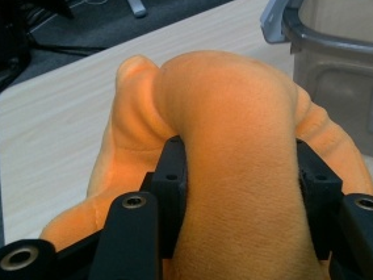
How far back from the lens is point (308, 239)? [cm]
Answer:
7.1 centimetres, roughly.
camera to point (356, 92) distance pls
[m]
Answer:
The depth is 0.205 metres.
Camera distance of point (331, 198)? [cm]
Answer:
About 7.6 centimetres from the camera.
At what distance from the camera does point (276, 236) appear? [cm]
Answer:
It's 7.0 centimetres away.
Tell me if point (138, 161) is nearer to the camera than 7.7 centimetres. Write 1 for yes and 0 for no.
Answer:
0
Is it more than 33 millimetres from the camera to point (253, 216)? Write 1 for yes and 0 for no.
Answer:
1
